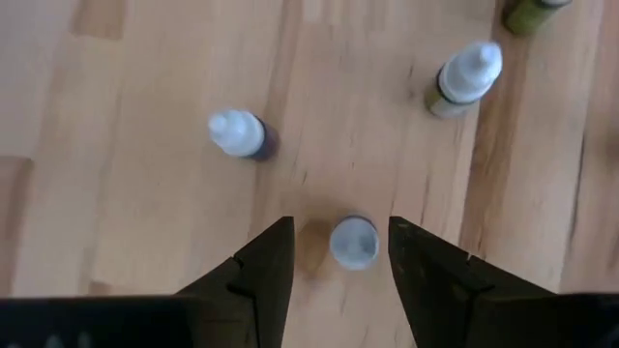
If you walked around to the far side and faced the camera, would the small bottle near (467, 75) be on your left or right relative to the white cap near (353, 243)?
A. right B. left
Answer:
B
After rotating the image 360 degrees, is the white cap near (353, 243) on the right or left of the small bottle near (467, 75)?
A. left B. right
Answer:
A
